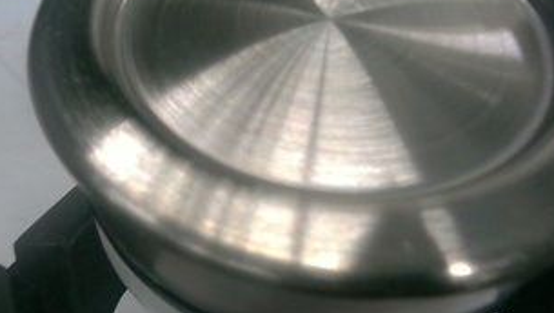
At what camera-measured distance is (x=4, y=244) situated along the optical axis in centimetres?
16.6

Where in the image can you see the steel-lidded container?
(329, 124)

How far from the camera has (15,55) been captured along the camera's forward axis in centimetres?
23.7

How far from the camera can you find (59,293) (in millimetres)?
65

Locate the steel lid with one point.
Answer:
[329,79]

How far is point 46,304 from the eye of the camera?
65mm

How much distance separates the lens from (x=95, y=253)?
2.91 inches

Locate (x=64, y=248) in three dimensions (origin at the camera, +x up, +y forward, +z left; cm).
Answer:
(-1.6, 6.5, 3.6)

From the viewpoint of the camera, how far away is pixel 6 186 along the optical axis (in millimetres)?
183

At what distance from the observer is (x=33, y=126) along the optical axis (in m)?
0.205

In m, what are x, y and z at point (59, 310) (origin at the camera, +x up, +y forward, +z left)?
(-0.026, 0.066, 0.038)

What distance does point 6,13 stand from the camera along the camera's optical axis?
262 mm
